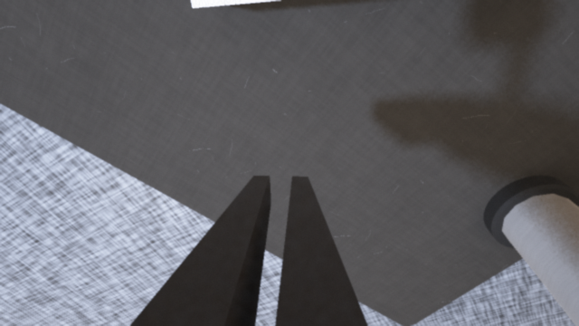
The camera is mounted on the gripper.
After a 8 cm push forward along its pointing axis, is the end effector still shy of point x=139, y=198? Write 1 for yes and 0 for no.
1
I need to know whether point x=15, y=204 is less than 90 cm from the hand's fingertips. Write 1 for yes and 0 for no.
1
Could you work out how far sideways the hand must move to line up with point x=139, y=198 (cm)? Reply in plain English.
The left/right gap between the gripper fingers and point x=139, y=198 measures 18 cm to the left.
